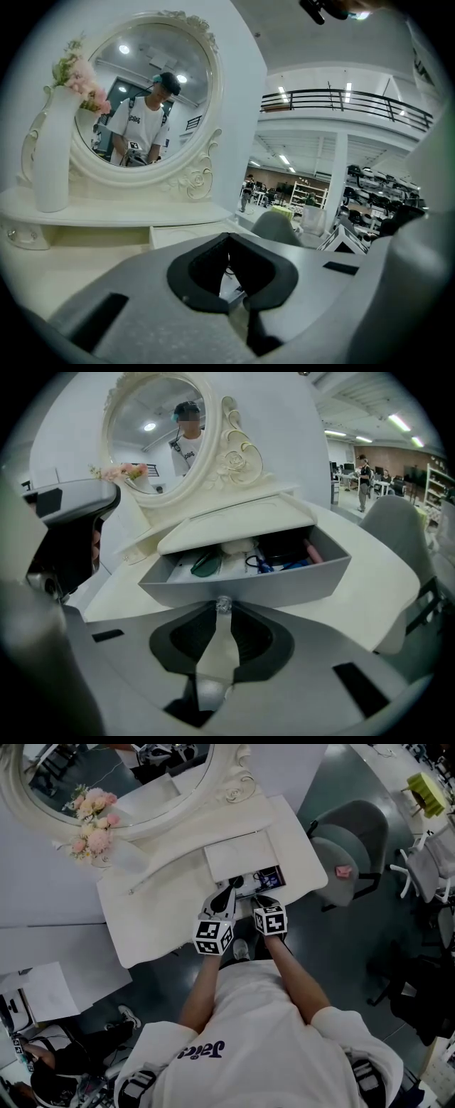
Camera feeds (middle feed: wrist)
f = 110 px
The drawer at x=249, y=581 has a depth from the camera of 0.100 m.
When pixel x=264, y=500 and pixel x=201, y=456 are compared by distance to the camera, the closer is pixel x=264, y=500.
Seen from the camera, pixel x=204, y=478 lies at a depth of 0.315 m.
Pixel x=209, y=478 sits 0.317 m from the camera.
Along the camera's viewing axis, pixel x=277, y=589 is 0.102 m out.
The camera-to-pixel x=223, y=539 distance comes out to 0.139 m.
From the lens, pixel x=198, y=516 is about 0.273 m away.
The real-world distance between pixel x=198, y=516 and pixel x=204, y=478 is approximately 0.157 m.
